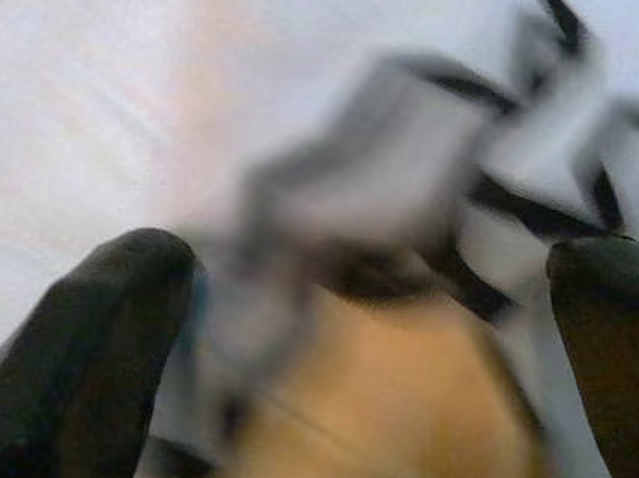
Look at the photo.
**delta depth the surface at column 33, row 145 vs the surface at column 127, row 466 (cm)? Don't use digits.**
four centimetres

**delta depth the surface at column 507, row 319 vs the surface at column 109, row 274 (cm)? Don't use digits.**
three centimetres

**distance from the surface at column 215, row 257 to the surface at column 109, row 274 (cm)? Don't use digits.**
three centimetres

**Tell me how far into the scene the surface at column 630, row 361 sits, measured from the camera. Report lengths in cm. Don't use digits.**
eight centimetres

